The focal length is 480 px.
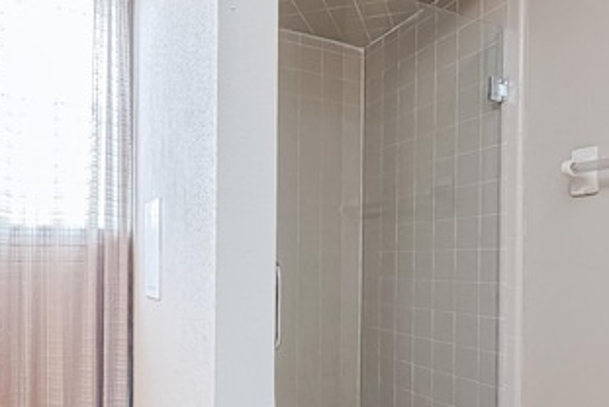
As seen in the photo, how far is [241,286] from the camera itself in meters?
0.90

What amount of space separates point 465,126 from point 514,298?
2.16 ft

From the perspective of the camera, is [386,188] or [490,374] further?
[386,188]

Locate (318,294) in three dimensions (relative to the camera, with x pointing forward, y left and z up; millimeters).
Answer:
(2037, -56, -405)

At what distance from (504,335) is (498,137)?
688mm

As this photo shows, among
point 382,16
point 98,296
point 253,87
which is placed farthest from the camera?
point 382,16

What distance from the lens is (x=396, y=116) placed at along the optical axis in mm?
2122

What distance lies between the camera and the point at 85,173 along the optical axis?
1729 mm

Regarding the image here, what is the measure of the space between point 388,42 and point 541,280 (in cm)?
117

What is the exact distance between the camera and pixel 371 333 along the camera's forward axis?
6.88ft

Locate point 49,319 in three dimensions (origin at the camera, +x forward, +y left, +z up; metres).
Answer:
(1.61, 0.89, -0.41)

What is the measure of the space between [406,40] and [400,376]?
1399 mm

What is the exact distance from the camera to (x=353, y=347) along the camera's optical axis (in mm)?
2095

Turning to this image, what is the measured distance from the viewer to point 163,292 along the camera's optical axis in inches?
49.9

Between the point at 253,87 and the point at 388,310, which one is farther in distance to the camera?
the point at 388,310

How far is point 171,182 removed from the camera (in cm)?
123

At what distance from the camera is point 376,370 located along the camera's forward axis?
6.74 ft

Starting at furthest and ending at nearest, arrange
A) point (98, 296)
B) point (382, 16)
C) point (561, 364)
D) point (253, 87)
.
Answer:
point (382, 16) > point (98, 296) > point (561, 364) > point (253, 87)

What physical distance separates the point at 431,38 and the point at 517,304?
107 cm

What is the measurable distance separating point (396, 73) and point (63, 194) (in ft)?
4.63

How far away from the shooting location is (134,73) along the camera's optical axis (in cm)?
183

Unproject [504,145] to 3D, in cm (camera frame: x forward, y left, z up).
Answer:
(172, -69, 18)

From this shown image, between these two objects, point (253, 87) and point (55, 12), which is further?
point (55, 12)
